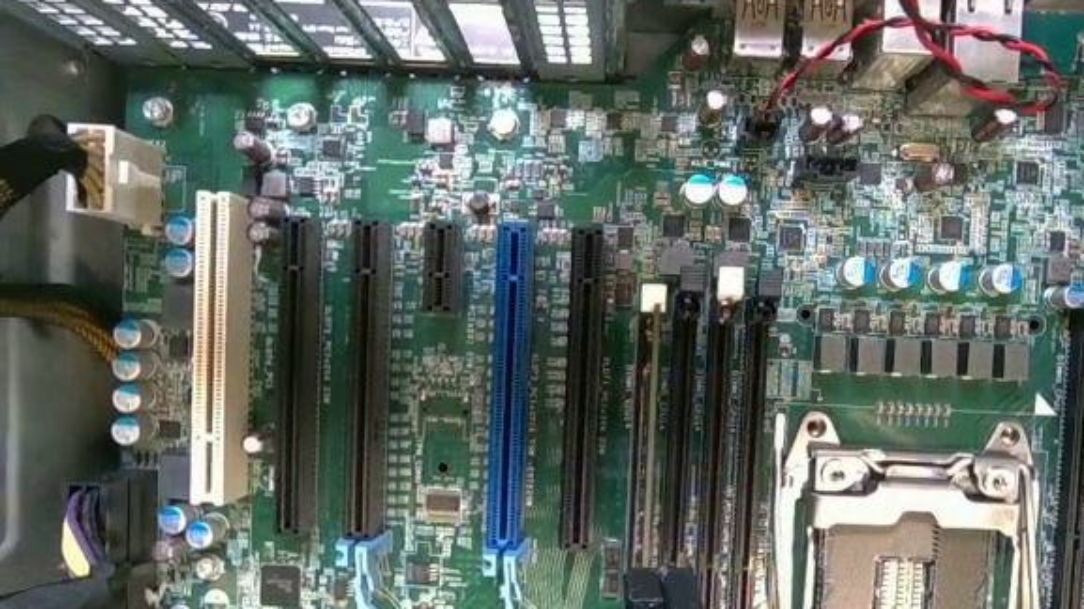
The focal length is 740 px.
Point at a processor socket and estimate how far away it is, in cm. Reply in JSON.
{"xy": [921, 551], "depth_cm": 21.1}
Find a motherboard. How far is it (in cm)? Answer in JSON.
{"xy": [498, 344], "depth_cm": 20.4}
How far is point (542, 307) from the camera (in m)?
0.21
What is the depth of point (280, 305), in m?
0.20
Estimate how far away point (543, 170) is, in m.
0.21
